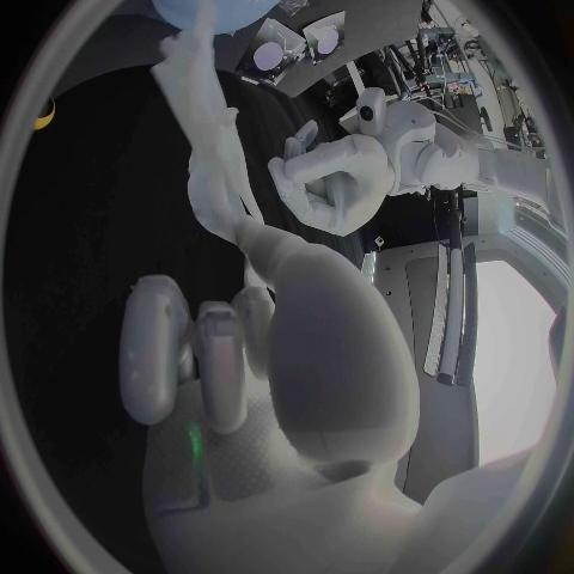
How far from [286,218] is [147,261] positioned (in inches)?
29.47

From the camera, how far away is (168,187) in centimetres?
42.3

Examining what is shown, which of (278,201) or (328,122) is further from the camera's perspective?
(328,122)

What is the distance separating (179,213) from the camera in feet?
1.52

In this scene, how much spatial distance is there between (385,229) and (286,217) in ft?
6.62

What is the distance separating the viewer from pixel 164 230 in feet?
1.40

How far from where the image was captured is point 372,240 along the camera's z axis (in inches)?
91.82

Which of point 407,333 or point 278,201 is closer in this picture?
point 278,201

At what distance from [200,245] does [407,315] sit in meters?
1.75

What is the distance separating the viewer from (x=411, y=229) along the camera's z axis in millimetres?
1917

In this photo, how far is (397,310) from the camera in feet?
4.61

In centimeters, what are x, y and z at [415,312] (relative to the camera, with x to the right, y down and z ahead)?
(131.5, 21.0, 127.4)

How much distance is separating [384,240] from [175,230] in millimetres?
2679

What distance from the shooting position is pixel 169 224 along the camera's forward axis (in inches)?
17.19

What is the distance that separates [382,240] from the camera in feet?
7.33

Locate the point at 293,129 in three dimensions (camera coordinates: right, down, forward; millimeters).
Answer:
(88, -995, 1055)

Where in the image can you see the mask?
[203, 133]

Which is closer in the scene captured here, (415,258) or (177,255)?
(177,255)
